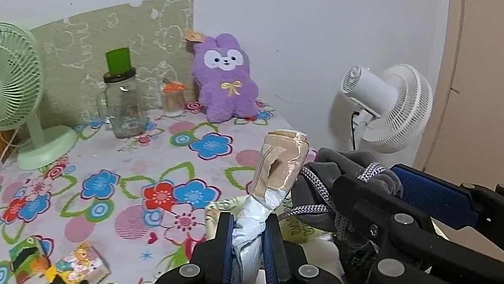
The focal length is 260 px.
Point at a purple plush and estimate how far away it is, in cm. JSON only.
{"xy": [229, 92], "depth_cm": 54.8}
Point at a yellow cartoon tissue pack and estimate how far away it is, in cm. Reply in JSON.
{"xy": [80, 271], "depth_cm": 23.0}
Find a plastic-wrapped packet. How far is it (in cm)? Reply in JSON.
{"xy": [285, 148], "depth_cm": 12.3}
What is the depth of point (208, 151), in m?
0.471
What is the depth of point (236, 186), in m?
0.391
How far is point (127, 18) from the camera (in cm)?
51.3
